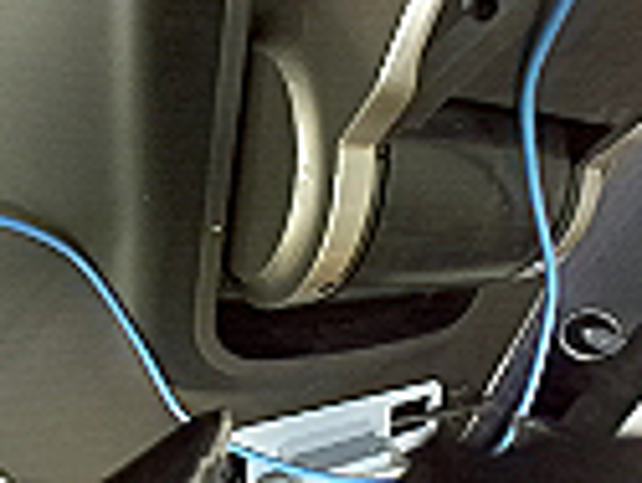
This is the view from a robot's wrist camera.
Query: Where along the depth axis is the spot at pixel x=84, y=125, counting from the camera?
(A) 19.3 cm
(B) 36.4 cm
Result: (A)
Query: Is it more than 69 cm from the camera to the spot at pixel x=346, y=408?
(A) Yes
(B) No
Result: (B)
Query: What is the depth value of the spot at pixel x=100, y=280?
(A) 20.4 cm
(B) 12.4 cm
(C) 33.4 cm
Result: (A)
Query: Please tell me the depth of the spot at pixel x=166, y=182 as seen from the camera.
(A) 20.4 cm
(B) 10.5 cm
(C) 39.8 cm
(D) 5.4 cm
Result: (A)
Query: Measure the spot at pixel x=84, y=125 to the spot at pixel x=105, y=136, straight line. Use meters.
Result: 0.009 m
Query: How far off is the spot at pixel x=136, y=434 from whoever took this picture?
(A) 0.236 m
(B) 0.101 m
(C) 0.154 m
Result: (A)
